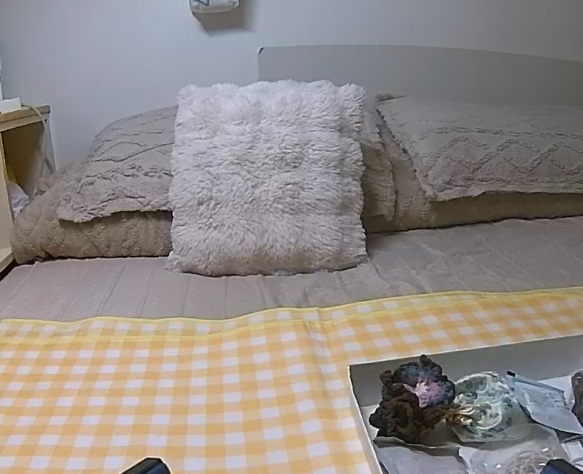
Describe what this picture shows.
A bed with a fluffy cushion and textured pillows, with a checked cloth across the front and an open box of small soft items and clear packets on it.
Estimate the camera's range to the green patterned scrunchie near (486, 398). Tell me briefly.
Estimated at 48.2 centimeters.
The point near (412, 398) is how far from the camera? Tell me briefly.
Approximately 46.0 centimeters.
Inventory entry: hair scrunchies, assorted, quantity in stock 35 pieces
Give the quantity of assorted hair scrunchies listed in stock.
35 pieces
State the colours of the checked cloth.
Yellow-orange and white
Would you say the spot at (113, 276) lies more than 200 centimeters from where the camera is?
No
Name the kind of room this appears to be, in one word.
Bedroom
